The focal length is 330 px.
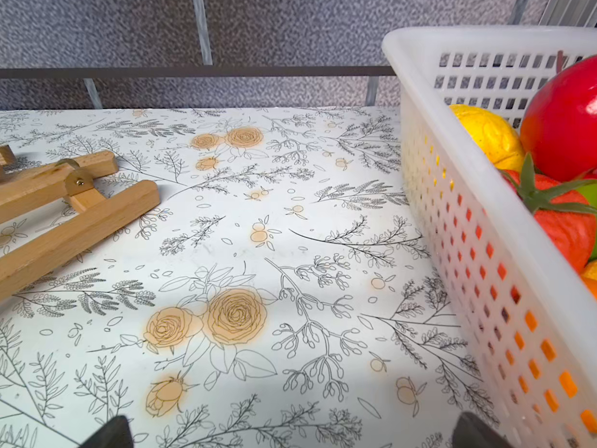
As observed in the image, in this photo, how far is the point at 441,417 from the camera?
16.1 cm

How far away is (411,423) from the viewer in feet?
0.52

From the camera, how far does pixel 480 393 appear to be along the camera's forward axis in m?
0.17

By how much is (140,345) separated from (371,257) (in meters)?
0.16

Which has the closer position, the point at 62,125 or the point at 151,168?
the point at 151,168

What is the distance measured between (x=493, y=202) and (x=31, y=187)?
28.4cm

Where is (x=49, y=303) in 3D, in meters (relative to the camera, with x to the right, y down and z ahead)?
(-0.162, 0.049, 0.203)

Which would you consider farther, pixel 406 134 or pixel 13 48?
pixel 13 48

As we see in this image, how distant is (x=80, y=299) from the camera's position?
20.6 cm

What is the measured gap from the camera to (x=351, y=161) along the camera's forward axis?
320 millimetres

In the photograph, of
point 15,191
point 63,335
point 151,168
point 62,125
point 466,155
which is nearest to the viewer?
point 466,155

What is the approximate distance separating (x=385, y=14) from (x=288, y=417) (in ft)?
1.34

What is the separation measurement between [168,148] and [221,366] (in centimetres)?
23.1

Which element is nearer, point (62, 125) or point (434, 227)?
point (434, 227)

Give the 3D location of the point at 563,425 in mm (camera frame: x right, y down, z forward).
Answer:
(84, 60, 101)

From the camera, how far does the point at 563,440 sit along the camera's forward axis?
0.333 feet

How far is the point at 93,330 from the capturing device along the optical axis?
190 millimetres

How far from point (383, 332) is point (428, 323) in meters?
0.03

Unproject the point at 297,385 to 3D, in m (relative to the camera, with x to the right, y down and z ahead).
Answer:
(-0.001, 0.081, 0.170)

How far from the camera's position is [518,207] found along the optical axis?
0.11 m

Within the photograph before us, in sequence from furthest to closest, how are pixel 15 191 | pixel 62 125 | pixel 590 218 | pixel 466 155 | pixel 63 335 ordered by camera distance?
pixel 62 125, pixel 15 191, pixel 63 335, pixel 590 218, pixel 466 155

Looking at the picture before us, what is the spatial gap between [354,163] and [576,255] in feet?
0.62

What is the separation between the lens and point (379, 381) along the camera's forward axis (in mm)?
173
